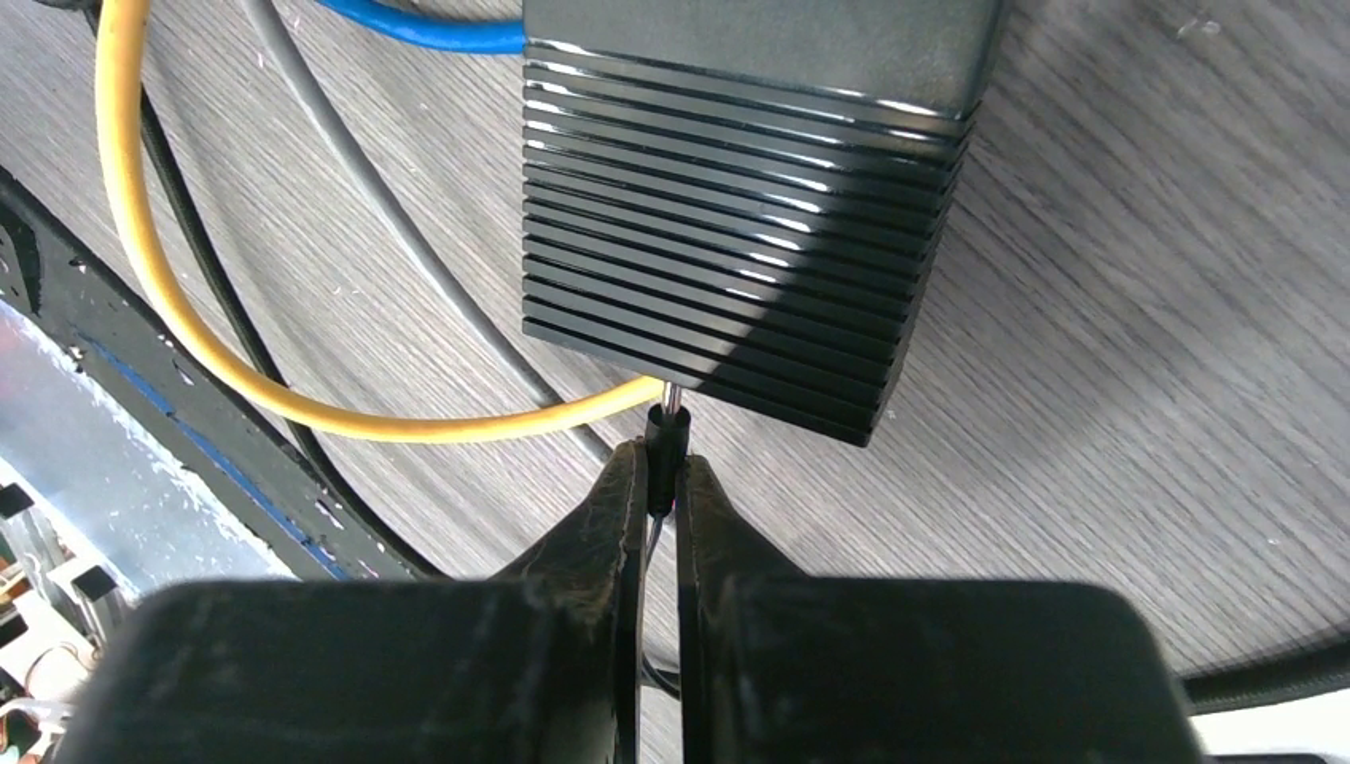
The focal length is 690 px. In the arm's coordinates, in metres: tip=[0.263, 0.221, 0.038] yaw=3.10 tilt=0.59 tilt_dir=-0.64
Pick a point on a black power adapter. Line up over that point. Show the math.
Black power adapter: pixel (747, 126)
Spot straight below the gripper: (721, 400)
Offset right in the picture: about 0.020 m
Offset up in the picture: about 0.074 m
Picture right, in the arm's axes = (cos(yaw), sin(yaw)) = (cos(3.10), sin(3.10)) = (-0.999, 0.042)
Picture up, in the arm's axes = (-sin(yaw), cos(yaw)) = (-0.042, -0.999)
Move = offset right * picture right + offset up * picture up = 0.020 * (-0.999, 0.042) + 0.074 * (-0.042, -0.999) = (-0.023, -0.073) m
New position = tip + move = (0.263, 0.221) + (-0.023, -0.073) = (0.240, 0.148) m
Distance to move = sqrt((-0.023)^2 + (-0.073)^2) = 0.077 m
Lined up before the move (within 0.02 m)? 0.077 >= 0.02, so no
